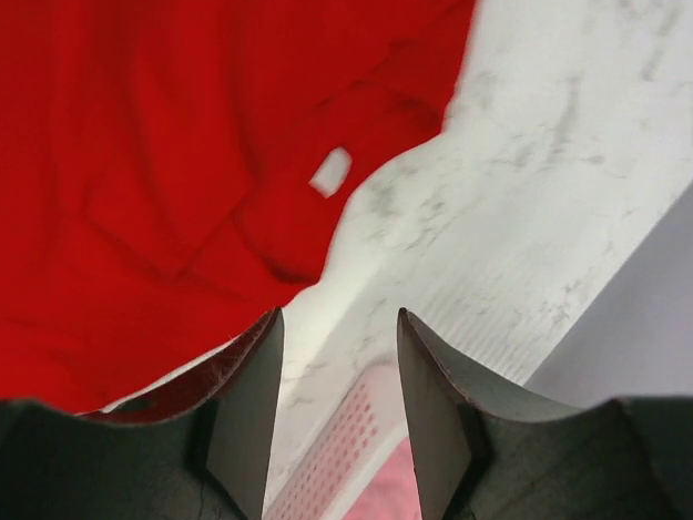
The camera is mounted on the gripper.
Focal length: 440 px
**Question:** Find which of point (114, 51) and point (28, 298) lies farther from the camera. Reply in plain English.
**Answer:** point (28, 298)

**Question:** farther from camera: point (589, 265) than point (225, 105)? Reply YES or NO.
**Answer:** YES

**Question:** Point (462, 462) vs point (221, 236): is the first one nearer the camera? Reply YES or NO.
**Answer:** YES

